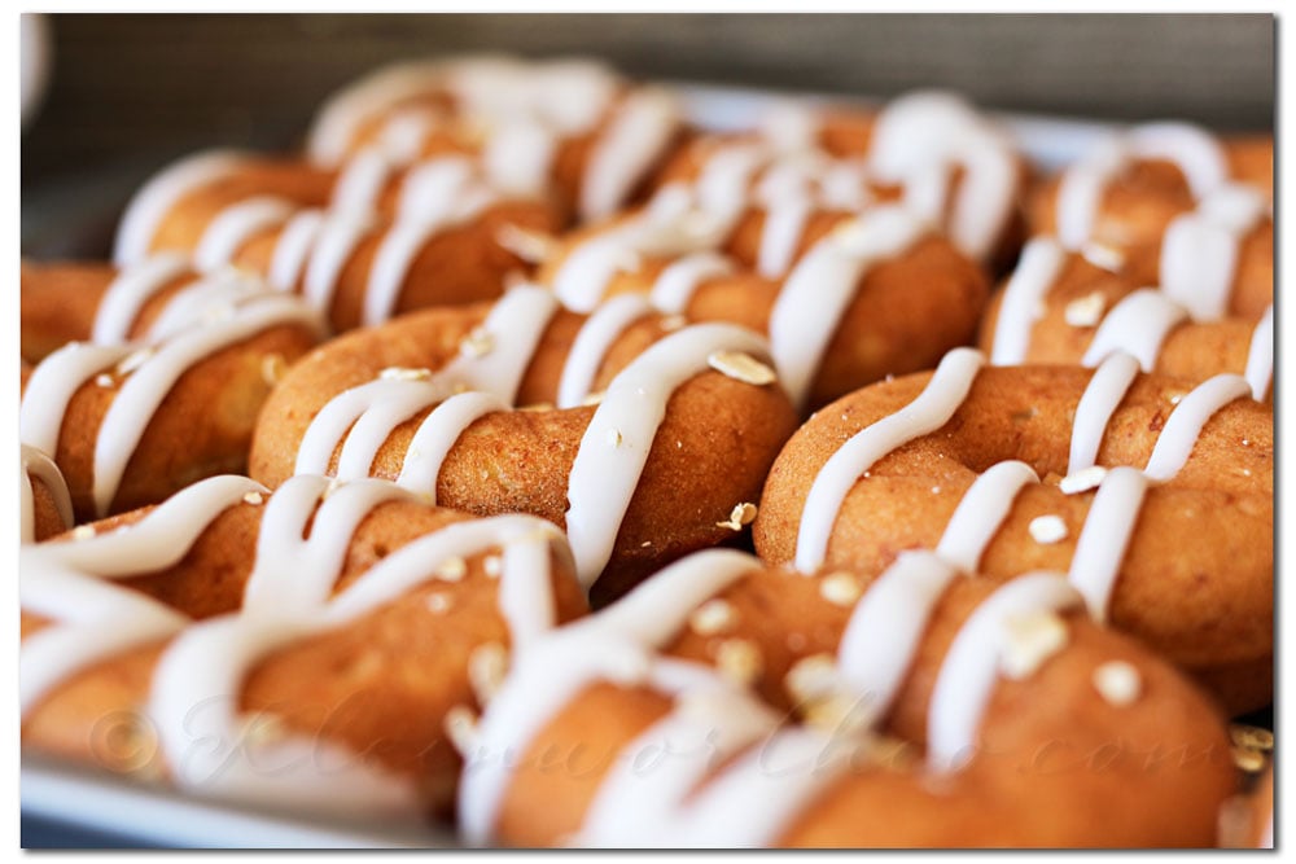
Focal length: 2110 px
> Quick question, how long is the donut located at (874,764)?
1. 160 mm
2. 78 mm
2.
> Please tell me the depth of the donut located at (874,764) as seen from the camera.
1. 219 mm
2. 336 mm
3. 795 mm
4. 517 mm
1.
